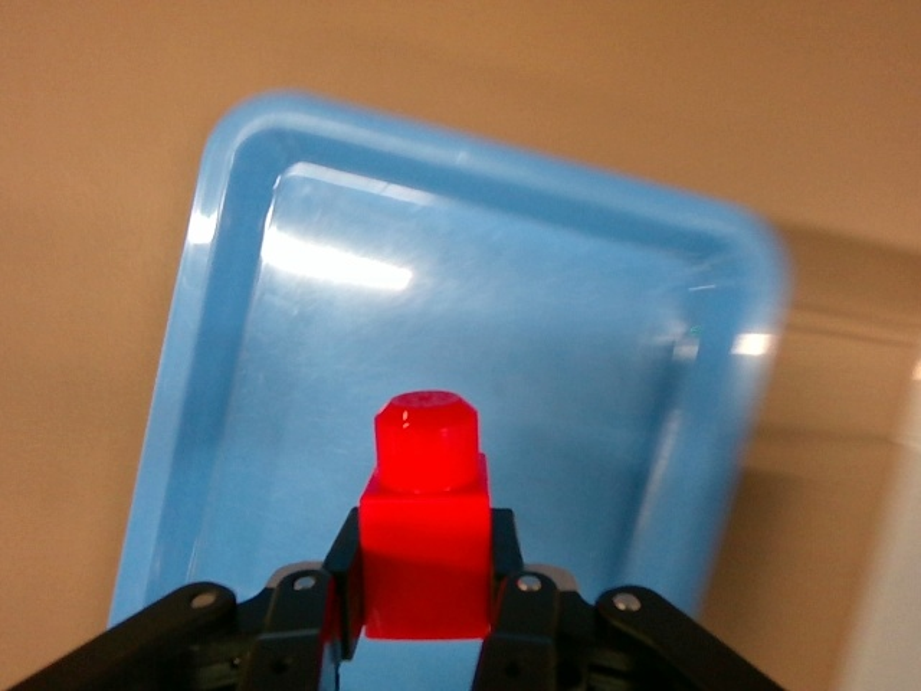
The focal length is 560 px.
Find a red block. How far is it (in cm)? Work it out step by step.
Location: (423, 507)
Opposite edges: (360, 515), (490, 515)
Span in pixels = 490 - 360 = 130 px
Actual span: about 3.1 cm
Distance from the camera = focal length * actual span / span in pixels = 560 * 3.1 / 130 = 13.4 cm
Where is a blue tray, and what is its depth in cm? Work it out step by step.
Location: (371, 258)
Opposite edges: (163, 350), (738, 469)
Span in pixels = sqrt((738 - 163)^2 + (469 - 350)^2) = 587 px
Actual span: about 26.4 cm
Distance from the camera = focal length * actual span / span in pixels = 560 * 26.4 / 587 = 25.2 cm
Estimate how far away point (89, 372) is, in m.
0.27
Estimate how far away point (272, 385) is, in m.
0.27
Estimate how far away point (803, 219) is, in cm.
27.3
